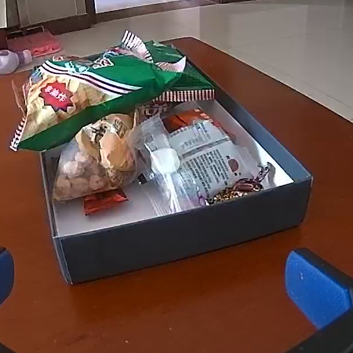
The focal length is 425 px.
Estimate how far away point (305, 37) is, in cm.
207.7
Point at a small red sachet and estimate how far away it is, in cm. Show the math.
Position in the image: (105, 201)
Edge pixels: (83, 207), (124, 193)
Size in the image = sqrt((124 - 83)^2 + (207 - 193)^2) = 43 px
Physical size ≈ 3.2 cm
Distance = focal length * physical size / size in the image = 425 * 3.2 / 43 = 31.6 cm
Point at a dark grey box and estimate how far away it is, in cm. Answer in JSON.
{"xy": [180, 242], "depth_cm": 25.6}
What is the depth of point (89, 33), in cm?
232.2
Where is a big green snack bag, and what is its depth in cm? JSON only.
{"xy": [105, 91], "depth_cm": 29.5}
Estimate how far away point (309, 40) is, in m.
2.029
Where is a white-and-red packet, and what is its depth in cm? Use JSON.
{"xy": [209, 159], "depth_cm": 30.2}
